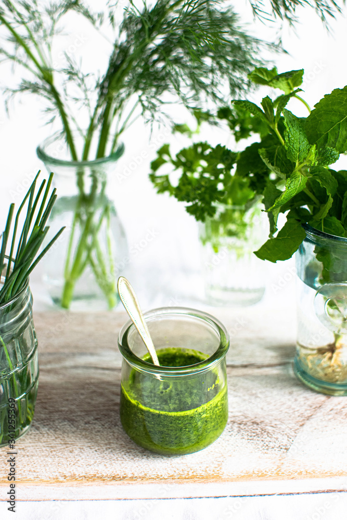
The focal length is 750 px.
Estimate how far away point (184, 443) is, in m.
0.491
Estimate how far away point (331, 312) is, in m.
0.526
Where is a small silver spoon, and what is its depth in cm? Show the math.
Position in the image: (136, 314)
Endpoints: (120, 276), (158, 365)
Size in the image = √((158 − 120)² + (365 − 276)²) = 97 px
Actual size ≈ 6.4 cm
Depth = focal length × actual size ÷ size in the image = 750 × 6.4 ÷ 97 = 49.5 cm
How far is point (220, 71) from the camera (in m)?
0.610
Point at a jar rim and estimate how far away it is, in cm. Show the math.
Position in the image: (175, 369)
Endpoints: (118, 346), (228, 340)
Size in the image = √((228 − 118)² + (346 − 340)²) = 110 px
Actual size ≈ 7.2 cm
Depth = focal length × actual size ÷ size in the image = 750 × 7.2 ÷ 110 = 49.1 cm
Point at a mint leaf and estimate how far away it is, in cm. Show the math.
Position in the image: (295, 139)
Endpoints: (288, 110), (300, 163)
Size in the image = √((300 − 288)² + (163 − 110)²) = 54 px
Actual size ≈ 3.2 cm
Depth = focal length × actual size ÷ size in the image = 750 × 3.2 ÷ 54 = 44.4 cm
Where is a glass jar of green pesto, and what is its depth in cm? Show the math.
Position in the image: (176, 383)
Endpoints: (169, 454), (179, 307)
Size in the image = √((179 − 169)² + (454 − 307)²) = 147 px
Actual size ≈ 9.6 cm
Depth = focal length × actual size ÷ size in the image = 750 × 9.6 ÷ 147 = 49.0 cm
